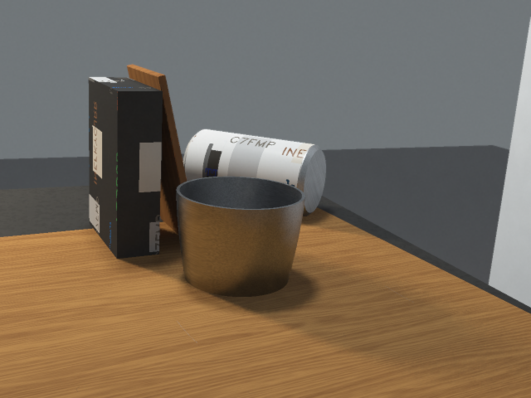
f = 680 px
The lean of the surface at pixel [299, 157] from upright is 49 degrees.
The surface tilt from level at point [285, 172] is 70 degrees.
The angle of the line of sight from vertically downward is 75 degrees.
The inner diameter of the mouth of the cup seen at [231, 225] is 8 cm.
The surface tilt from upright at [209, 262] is 8 degrees.
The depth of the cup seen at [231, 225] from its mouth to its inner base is 6 cm.
